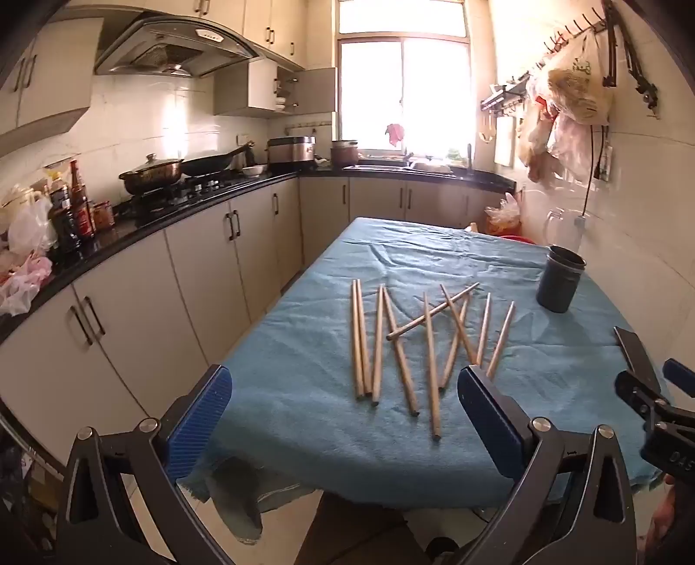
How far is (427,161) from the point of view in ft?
5.319

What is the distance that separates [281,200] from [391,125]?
98.2cm

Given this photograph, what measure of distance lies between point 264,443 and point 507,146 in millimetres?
1931

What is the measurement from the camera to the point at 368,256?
54.1cm

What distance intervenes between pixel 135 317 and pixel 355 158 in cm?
181.7

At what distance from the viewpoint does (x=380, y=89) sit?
1746 millimetres

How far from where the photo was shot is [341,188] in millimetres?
1652

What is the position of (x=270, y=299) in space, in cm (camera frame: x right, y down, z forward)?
(-46.1, 5.9, 160.0)

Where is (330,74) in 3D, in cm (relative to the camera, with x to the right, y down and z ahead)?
(-12.4, -178.1, 168.6)

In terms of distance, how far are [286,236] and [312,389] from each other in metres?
1.540

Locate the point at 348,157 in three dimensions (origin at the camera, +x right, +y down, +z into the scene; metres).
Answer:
(0.025, -1.008, 1.865)

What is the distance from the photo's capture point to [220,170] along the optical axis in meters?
1.221

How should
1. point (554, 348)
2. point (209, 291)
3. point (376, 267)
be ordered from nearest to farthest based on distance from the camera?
point (554, 348) → point (376, 267) → point (209, 291)

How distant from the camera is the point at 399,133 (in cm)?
169.2

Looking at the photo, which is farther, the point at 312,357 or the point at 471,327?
the point at 471,327

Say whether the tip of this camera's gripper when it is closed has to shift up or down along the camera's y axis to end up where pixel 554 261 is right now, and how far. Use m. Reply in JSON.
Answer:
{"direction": "up", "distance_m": 0.082}

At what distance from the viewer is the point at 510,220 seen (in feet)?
4.018

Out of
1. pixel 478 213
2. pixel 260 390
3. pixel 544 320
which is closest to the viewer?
pixel 260 390

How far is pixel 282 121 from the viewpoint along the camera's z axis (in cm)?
198.0

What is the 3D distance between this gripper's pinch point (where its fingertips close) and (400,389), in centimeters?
14.7

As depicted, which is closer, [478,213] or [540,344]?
[540,344]

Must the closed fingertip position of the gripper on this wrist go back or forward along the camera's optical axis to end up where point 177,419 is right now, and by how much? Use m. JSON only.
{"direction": "back", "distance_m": 0.064}

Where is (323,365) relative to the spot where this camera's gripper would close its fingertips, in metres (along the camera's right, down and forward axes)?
(-0.023, 0.047, 0.150)

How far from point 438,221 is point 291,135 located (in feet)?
4.818

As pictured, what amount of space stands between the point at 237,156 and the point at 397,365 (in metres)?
1.941

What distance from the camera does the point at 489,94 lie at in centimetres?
143.7

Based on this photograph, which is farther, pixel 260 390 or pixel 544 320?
pixel 544 320
